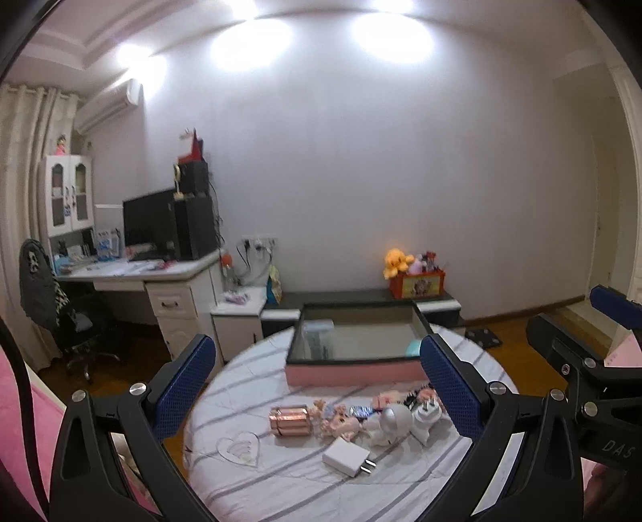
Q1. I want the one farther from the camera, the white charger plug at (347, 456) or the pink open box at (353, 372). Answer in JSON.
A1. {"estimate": "pink open box"}

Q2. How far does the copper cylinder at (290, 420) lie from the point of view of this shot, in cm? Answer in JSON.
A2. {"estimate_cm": 27.5}

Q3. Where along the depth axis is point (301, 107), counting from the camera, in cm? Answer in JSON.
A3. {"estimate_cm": 133.7}

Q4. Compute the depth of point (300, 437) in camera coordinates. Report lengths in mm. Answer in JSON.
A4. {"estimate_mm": 278}

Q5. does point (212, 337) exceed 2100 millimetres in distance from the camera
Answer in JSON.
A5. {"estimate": false}

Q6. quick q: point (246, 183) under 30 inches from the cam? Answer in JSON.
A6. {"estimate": false}

